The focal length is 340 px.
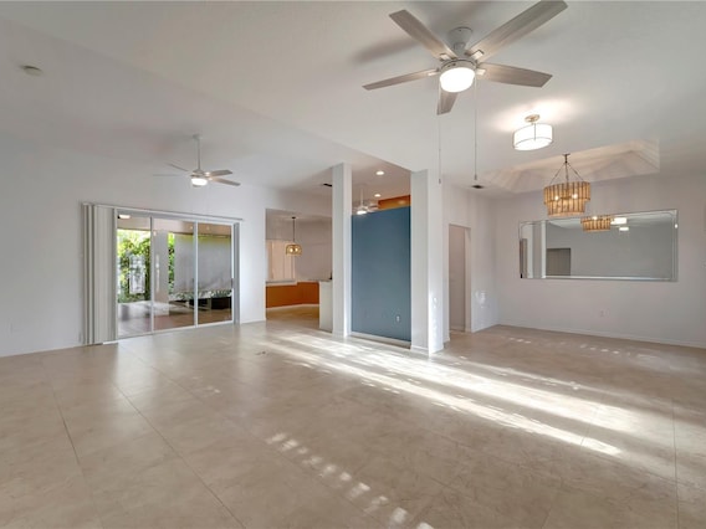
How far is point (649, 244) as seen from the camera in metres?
6.25

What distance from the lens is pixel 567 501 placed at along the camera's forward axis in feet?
6.77

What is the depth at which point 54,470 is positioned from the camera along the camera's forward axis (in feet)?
7.73

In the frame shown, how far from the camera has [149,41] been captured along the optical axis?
234 centimetres

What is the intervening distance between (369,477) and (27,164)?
6823 mm

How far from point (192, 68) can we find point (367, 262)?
4405 mm

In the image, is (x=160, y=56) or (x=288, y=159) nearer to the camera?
(x=160, y=56)

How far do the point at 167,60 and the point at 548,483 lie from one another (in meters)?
4.01

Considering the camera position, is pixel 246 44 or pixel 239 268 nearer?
pixel 246 44

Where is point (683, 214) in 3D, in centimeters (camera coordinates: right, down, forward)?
(572, -87, 591)

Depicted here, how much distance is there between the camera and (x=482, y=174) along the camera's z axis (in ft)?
20.2

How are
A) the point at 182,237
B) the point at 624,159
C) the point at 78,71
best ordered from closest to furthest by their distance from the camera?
1. the point at 78,71
2. the point at 624,159
3. the point at 182,237

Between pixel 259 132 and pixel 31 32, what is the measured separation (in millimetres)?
2479

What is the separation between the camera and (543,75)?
223 centimetres

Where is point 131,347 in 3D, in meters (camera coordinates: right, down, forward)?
(-3.81, 1.42, 5.82)

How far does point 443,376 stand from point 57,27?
4761 mm

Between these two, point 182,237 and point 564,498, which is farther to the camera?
point 182,237

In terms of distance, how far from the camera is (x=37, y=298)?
5.43m

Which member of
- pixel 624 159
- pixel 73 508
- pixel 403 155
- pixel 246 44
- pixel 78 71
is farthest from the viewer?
pixel 624 159

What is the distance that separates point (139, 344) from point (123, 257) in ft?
5.59

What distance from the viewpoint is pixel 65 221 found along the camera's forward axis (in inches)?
225

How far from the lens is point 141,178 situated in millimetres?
6523

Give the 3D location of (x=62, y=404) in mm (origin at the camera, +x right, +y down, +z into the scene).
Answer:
(-2957, 1424, 3448)
